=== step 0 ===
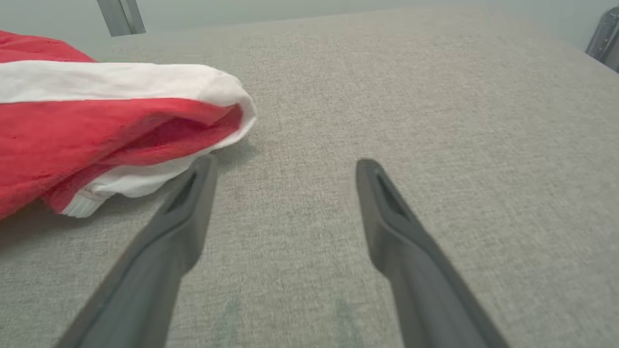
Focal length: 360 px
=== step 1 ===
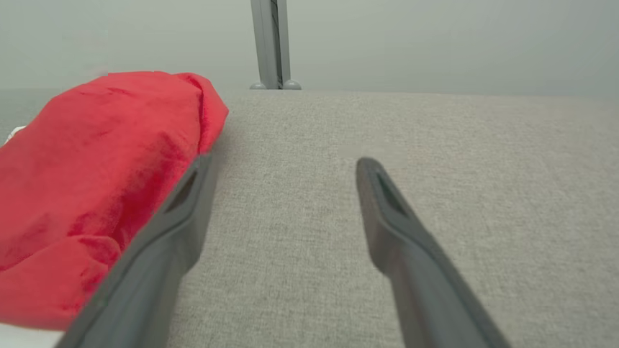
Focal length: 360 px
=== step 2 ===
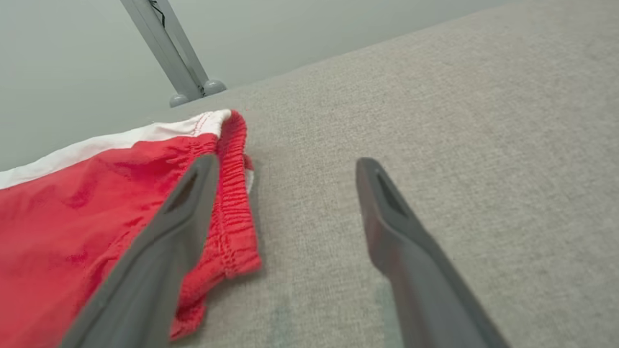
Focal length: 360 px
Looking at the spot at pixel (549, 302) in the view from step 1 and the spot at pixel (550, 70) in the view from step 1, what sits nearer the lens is the spot at pixel (549, 302) in the view from step 1.
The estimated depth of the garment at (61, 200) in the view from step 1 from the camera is 19 centimeters.
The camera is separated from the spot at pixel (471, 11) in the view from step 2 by 57 centimeters.
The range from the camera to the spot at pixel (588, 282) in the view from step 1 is 20 centimeters.
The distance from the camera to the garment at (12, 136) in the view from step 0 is 15 centimeters.
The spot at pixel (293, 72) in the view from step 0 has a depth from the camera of 28 centimeters.
